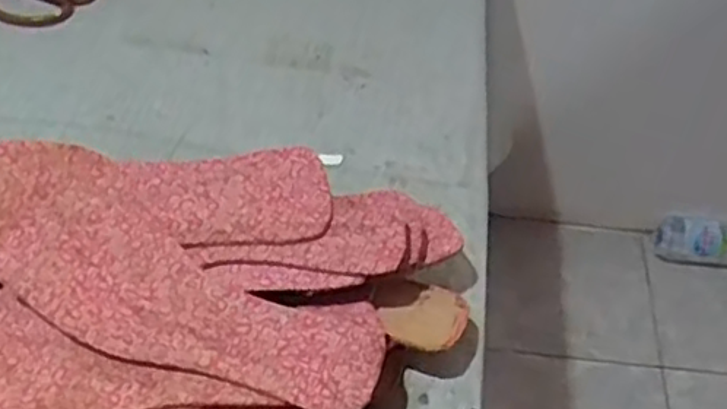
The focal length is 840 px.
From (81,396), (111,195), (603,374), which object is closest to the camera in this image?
(81,396)

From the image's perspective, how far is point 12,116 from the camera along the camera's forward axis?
69.9 centimetres

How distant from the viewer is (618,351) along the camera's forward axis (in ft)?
4.75

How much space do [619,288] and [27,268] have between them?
1195 mm

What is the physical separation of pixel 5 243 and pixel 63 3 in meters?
0.33

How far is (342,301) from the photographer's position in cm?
53.4

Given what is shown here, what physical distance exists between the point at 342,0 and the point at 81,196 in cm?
47.9

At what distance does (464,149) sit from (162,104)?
25.5 centimetres

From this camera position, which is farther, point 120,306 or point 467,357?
point 467,357

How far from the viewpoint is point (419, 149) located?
698 mm

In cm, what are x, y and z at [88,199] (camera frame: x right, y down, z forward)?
(-17.1, -0.3, 53.3)

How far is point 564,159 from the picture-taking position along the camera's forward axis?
1452 mm

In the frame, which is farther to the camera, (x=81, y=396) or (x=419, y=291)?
(x=419, y=291)

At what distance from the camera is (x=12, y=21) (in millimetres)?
765

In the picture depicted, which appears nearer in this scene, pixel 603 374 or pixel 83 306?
pixel 83 306

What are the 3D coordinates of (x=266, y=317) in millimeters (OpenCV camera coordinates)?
(-58, 68, 507)

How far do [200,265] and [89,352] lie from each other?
0.269ft

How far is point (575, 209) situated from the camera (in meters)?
1.56

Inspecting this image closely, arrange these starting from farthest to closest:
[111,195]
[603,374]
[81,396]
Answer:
[603,374], [111,195], [81,396]

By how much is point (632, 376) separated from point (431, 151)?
0.91 meters

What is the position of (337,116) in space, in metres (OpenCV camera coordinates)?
(-0.021, -0.074, 0.712)

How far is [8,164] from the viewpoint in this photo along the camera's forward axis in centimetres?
54.7

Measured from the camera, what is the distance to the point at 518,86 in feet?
4.20
